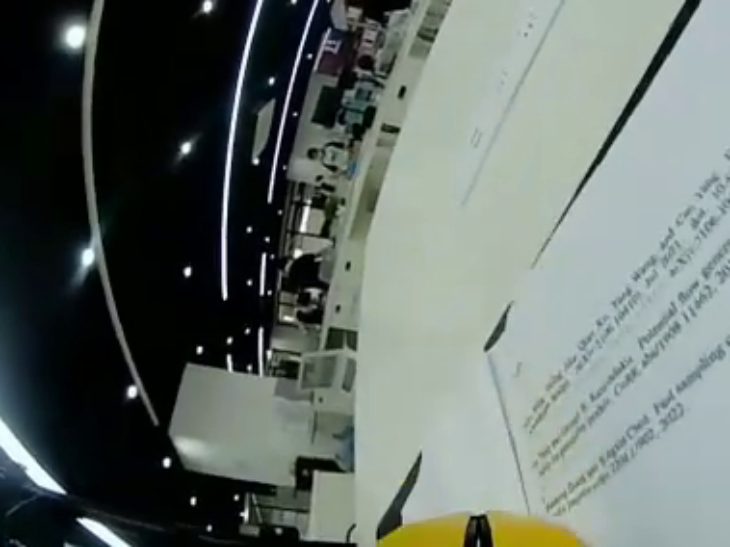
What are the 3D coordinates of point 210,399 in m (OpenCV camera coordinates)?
(-1.849, 1.348, 4.327)

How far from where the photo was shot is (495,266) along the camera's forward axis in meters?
0.182

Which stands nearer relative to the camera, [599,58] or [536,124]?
[599,58]

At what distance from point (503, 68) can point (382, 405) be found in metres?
0.327

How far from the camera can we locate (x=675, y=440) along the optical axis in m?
0.053

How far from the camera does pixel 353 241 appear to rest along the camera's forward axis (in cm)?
261.4

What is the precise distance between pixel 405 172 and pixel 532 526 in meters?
0.534

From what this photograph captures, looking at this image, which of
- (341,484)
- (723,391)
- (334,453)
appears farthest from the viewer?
(334,453)

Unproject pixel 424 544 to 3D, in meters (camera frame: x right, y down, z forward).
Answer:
(0.011, 0.060, 0.076)

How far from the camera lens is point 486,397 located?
0.144 metres

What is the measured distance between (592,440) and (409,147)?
1.860 feet

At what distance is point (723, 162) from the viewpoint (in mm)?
54

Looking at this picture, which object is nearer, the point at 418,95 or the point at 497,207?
the point at 497,207

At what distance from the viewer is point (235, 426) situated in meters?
4.080

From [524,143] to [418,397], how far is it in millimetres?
179

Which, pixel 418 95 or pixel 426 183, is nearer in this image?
pixel 426 183

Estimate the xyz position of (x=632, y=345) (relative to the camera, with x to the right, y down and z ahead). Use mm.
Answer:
(56, 14, 72)

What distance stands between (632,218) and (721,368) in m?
0.045

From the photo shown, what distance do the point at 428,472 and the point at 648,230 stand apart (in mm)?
176

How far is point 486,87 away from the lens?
0.875 ft

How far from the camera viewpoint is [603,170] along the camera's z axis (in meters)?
0.098

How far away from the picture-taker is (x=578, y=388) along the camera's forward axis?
8.7 cm

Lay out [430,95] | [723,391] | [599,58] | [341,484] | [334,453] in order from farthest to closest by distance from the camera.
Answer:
1. [334,453]
2. [341,484]
3. [430,95]
4. [599,58]
5. [723,391]
